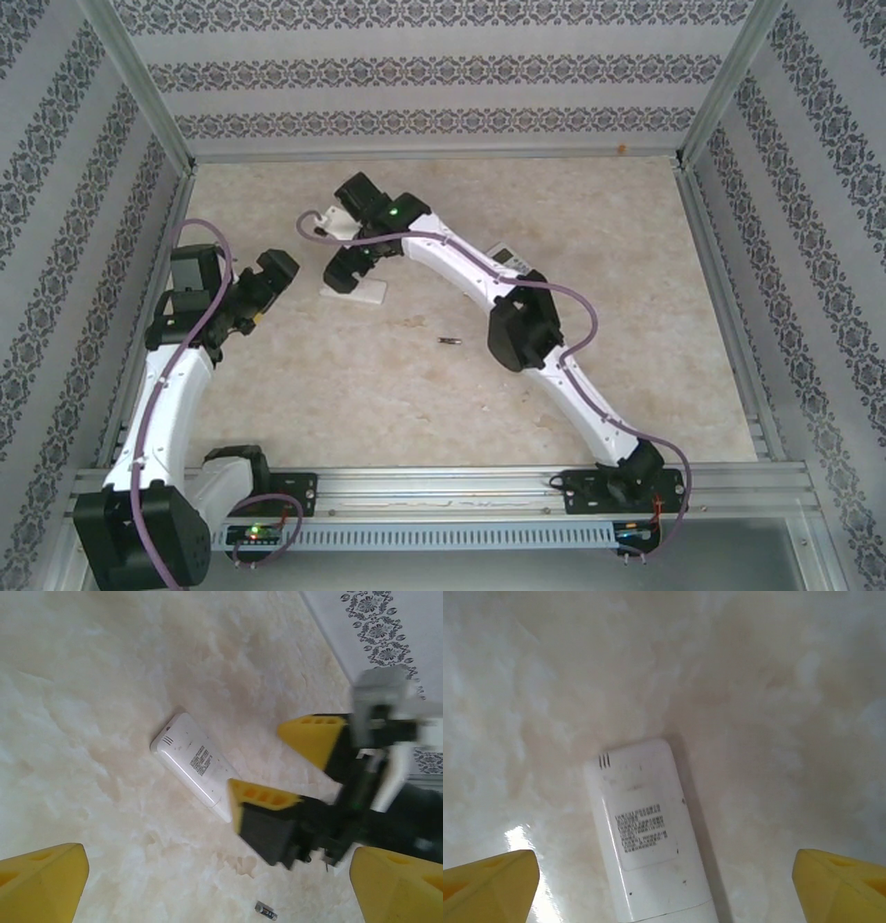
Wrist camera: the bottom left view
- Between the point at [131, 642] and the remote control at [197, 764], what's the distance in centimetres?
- About 13.1 centimeters apart.
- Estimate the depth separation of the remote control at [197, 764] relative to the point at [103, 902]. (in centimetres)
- It's 4.9 centimeters farther away.
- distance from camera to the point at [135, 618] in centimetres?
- It's roughly 25.4 centimeters from the lens.
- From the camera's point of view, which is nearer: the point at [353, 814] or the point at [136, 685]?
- The point at [353, 814] is closer to the camera.
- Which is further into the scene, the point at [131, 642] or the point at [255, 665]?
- Farther: the point at [255, 665]
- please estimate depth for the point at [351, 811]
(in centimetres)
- The camera is 16.9 centimeters from the point at [351, 811].
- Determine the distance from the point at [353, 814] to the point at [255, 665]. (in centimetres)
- It comes to 26.0 centimeters.
